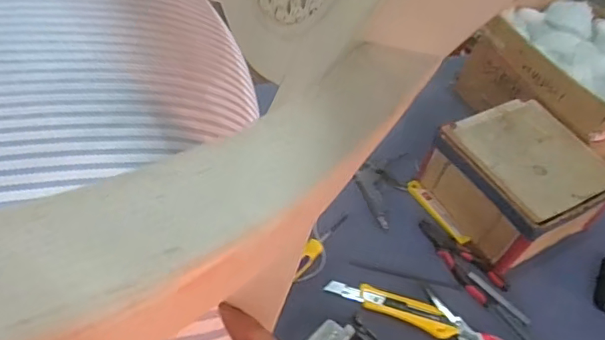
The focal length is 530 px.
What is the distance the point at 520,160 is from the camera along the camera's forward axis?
860 mm

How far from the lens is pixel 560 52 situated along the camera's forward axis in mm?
1011

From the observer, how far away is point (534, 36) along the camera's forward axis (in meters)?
1.062

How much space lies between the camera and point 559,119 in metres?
0.944

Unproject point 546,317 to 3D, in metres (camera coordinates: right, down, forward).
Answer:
(0.375, 0.226, 0.859)

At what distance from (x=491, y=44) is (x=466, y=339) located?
0.562 m

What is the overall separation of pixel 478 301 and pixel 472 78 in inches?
19.28

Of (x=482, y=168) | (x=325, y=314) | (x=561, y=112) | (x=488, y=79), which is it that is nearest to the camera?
(x=325, y=314)

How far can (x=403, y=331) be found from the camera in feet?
2.479

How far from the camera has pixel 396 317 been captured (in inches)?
30.12

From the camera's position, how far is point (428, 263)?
84.0 cm

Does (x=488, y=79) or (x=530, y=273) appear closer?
(x=530, y=273)

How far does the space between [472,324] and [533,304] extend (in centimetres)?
14.5

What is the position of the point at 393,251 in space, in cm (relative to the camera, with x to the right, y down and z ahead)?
(14.1, 12.7, 84.3)

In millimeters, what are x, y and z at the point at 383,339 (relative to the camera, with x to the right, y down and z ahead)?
(109, 228, 735)

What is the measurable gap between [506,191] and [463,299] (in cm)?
17.2

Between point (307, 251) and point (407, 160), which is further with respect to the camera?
point (407, 160)

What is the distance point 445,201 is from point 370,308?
0.245 metres

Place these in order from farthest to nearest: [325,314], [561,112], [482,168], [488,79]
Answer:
[488,79], [561,112], [482,168], [325,314]

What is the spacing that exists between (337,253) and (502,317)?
251 millimetres

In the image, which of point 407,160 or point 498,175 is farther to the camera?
point 407,160

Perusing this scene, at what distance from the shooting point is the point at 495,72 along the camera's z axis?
1.046 meters

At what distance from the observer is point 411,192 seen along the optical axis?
93.5 centimetres
